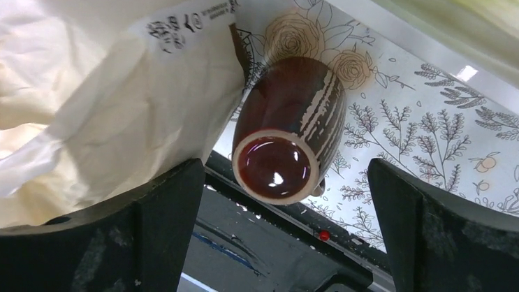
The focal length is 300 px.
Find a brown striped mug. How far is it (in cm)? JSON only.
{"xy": [287, 137], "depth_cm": 13.5}
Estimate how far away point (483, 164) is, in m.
0.214
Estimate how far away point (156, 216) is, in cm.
9.7
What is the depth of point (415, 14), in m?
0.148
